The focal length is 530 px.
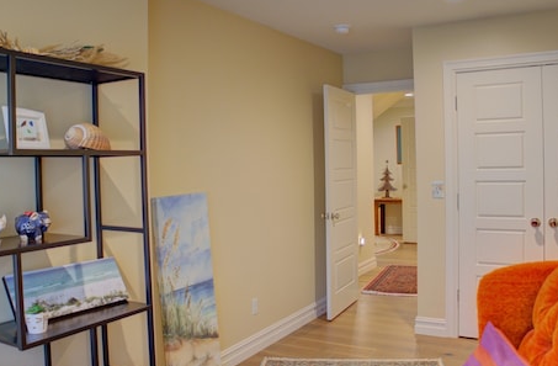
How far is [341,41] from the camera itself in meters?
4.66

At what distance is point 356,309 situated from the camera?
16.6 ft

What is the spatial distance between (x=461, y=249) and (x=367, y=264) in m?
2.76

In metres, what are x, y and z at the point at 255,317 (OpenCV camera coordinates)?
(-0.17, 1.00, 4.00)

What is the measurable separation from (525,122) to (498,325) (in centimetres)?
284

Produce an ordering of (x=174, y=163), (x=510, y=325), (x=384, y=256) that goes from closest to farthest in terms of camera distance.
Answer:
(x=510, y=325) → (x=174, y=163) → (x=384, y=256)

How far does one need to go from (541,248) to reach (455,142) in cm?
99

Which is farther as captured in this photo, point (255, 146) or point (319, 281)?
point (319, 281)

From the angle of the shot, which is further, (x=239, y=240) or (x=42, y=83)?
(x=239, y=240)

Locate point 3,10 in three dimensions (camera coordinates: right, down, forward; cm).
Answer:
(-107, -67, 205)

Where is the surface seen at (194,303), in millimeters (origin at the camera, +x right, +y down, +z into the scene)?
(-521, 740, 3278)

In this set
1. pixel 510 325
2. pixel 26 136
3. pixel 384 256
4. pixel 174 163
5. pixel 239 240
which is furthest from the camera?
pixel 384 256

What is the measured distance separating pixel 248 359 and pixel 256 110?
1825 mm

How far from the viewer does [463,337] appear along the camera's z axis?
4.18m

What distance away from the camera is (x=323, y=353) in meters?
3.92

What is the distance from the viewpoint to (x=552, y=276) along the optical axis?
142cm

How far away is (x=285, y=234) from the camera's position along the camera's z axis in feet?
14.5

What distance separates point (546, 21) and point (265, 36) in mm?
2058

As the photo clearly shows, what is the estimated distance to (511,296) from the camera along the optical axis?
1480 mm

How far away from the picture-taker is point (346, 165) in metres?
5.04

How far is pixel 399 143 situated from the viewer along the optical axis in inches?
387

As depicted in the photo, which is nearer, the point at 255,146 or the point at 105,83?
the point at 105,83

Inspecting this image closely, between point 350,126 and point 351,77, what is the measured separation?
55 centimetres
